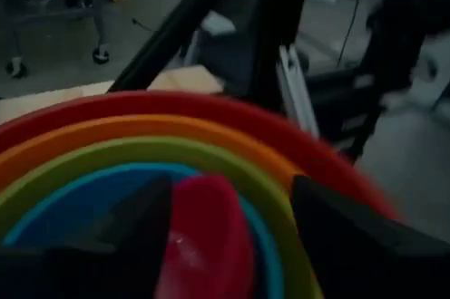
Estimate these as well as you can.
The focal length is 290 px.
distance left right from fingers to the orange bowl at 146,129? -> left: 6.4 cm
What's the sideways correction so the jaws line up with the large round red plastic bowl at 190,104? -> left: 2.9 cm
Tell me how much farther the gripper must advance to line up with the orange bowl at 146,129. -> about 12.9 cm
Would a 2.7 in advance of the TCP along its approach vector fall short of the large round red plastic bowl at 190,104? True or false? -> true
